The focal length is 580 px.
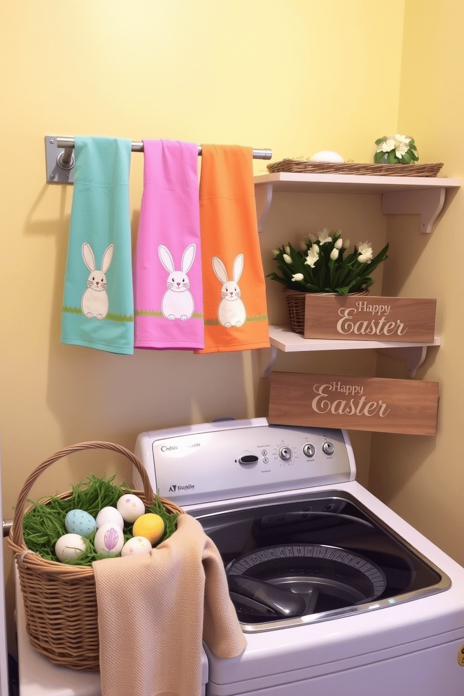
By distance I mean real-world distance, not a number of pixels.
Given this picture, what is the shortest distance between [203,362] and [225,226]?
42 centimetres

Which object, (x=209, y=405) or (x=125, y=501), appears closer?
(x=125, y=501)

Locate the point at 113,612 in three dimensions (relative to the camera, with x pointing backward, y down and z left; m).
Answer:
(-0.90, 0.41, 0.18)

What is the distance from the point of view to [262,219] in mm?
1441

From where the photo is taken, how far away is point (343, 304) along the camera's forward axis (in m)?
1.41

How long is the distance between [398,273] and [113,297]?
0.84 m

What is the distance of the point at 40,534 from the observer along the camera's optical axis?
1.01 metres

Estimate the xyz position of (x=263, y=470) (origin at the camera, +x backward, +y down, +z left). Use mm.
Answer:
(-1437, 303, -78)

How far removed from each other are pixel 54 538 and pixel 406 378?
1.03 metres

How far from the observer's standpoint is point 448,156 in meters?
1.42

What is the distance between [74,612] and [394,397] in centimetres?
92

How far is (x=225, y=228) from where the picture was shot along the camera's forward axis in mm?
1319

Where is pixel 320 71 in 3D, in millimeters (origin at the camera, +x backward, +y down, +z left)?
(-1521, -725, -231)

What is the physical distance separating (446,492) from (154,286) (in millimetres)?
870

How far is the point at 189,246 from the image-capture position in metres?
1.28

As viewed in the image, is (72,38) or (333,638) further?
(72,38)

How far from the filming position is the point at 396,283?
65.2 inches

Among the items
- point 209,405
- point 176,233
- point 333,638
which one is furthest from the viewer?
point 209,405

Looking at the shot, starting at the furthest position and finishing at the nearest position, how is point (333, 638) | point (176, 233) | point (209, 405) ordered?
point (209, 405)
point (176, 233)
point (333, 638)

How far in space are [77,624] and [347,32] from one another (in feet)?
4.93

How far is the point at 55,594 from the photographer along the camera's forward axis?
92 centimetres

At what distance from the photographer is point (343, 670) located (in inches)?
40.1

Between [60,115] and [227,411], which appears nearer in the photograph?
[60,115]
